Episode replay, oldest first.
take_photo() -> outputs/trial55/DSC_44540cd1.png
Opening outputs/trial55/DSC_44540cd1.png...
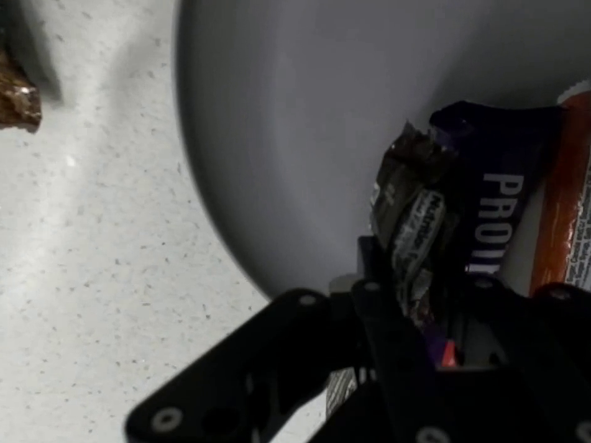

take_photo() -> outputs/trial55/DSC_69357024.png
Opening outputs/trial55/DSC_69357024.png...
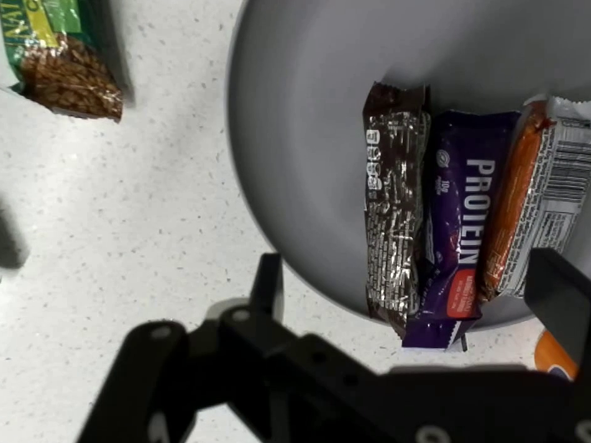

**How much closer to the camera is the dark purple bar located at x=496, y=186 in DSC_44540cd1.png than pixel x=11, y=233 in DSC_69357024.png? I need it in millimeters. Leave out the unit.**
121

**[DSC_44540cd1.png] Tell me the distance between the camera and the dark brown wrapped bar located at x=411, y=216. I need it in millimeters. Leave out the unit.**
136

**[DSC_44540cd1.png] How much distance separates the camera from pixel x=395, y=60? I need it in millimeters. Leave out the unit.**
168

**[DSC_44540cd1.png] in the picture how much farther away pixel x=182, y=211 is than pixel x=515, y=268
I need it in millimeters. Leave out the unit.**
33

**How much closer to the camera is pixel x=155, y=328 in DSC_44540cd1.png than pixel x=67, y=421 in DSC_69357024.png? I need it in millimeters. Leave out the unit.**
93

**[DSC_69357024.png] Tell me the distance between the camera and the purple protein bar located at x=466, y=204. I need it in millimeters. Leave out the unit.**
220

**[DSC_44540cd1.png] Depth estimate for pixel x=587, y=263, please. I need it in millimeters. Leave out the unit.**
160

